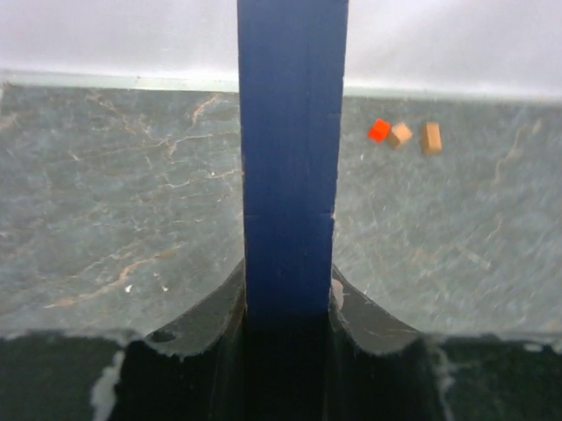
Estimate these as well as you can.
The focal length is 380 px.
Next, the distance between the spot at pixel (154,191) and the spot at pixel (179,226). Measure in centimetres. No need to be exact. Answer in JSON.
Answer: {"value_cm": 7}
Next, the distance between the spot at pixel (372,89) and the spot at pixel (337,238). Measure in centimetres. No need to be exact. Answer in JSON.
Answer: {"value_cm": 30}
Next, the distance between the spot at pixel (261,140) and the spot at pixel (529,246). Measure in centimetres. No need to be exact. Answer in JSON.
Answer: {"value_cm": 72}
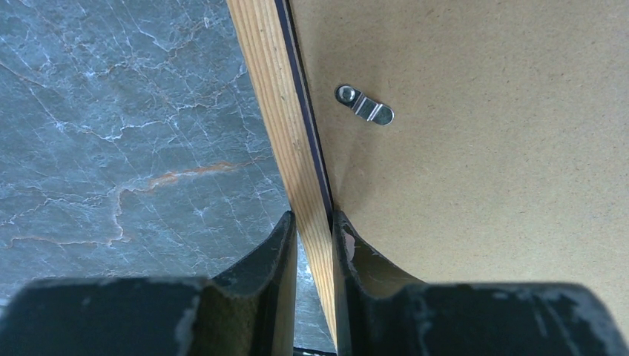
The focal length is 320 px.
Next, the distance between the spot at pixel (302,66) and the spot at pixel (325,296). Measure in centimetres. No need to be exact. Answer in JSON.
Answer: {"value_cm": 13}
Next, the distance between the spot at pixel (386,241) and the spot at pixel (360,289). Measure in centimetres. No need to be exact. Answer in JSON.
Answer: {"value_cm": 11}
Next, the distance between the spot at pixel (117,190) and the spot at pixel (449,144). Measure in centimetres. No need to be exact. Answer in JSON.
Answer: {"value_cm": 17}
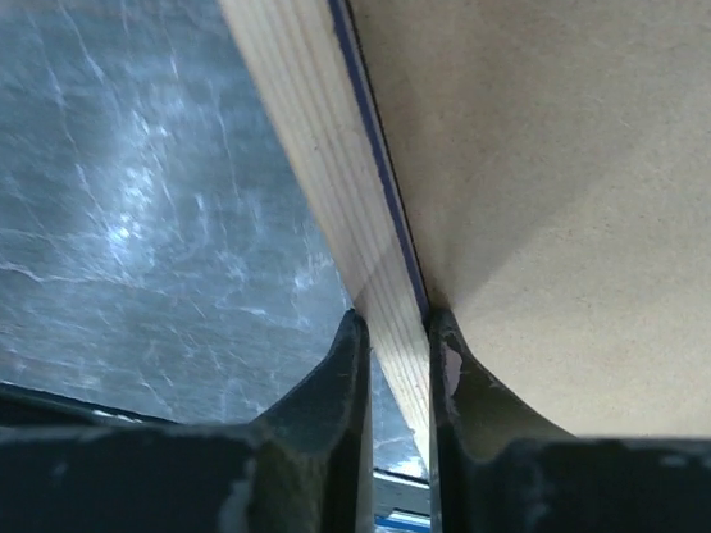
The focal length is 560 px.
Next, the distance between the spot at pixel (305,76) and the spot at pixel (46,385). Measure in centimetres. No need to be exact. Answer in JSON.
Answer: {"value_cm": 18}
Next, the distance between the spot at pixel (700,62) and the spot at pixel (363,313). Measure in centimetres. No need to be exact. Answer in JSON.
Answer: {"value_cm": 9}
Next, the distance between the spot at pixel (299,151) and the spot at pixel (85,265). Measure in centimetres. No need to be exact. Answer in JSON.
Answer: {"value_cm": 8}
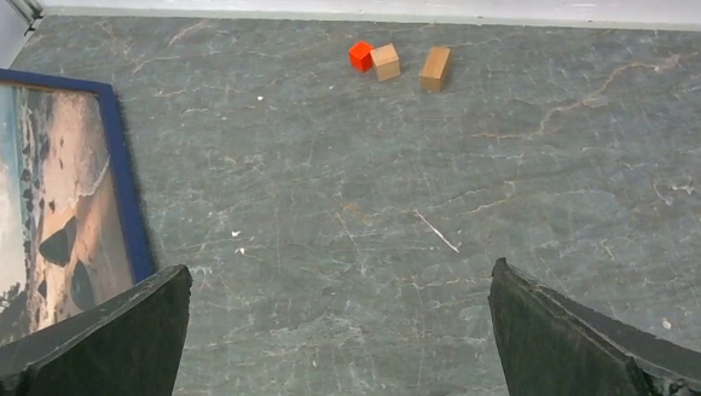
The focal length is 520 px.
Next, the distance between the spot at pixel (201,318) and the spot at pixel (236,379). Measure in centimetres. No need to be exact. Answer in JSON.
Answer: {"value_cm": 8}
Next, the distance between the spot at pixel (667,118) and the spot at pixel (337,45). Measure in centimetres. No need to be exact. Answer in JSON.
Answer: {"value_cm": 42}
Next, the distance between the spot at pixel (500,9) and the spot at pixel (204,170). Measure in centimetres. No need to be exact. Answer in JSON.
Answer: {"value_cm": 44}
